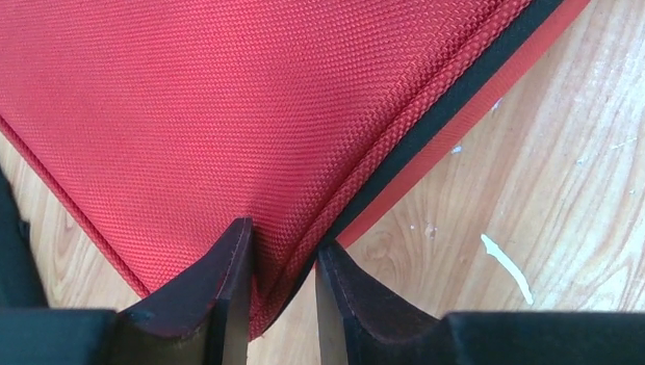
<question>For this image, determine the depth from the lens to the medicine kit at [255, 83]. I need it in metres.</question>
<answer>0.128 metres.</answer>
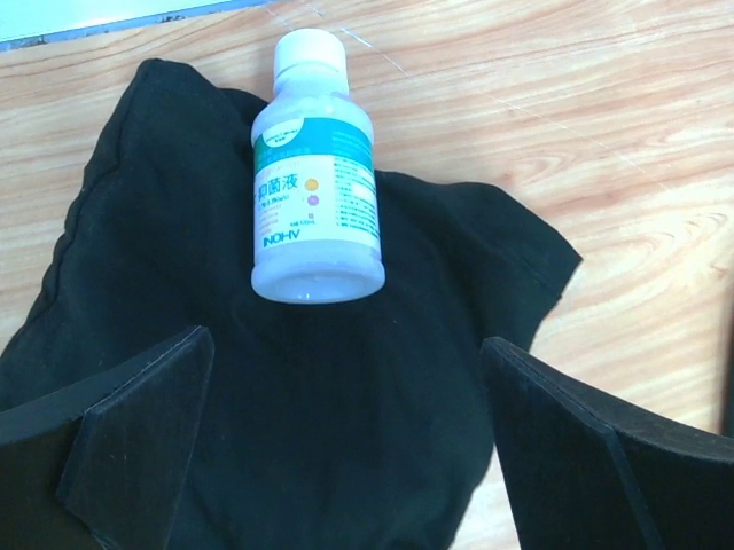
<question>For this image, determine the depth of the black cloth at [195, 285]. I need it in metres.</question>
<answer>0.167 metres.</answer>
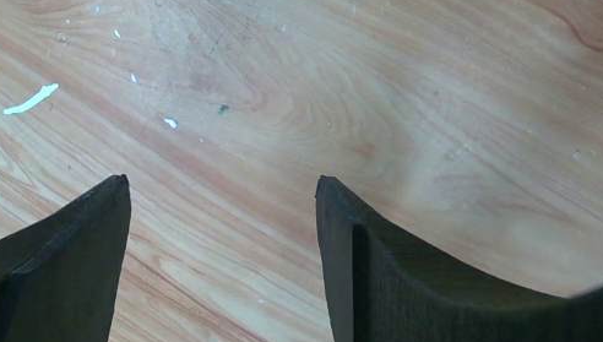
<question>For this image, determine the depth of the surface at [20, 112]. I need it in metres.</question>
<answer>0.240 metres.</answer>
